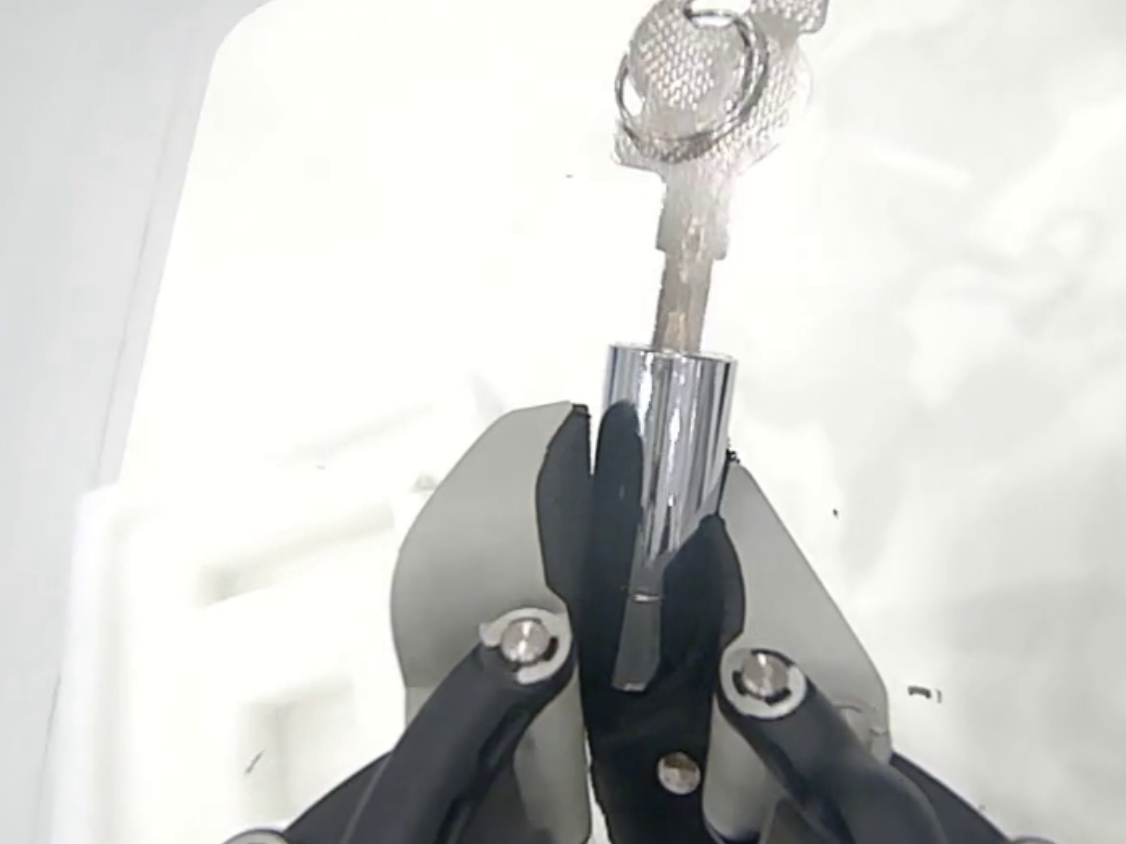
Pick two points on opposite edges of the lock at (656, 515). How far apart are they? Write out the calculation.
True size ≈ 4.8 cm
Edge pixels: (641, 688), (672, 350)
Apparent size = √((672 − 641)² + (688 − 350)²) = 339 px
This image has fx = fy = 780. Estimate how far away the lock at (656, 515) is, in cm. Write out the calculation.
Depth = focal length × true size ÷ apparent size = 780 × 4.8 ÷ 339 = 11.0 cm
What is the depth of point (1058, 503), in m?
0.305
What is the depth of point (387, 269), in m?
0.428
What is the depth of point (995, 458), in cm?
31.7
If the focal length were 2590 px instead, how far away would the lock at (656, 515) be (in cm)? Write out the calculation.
Depth = focal length × true size ÷ apparent size = 2590 × 4.8 ÷ 339 = 36.7 cm
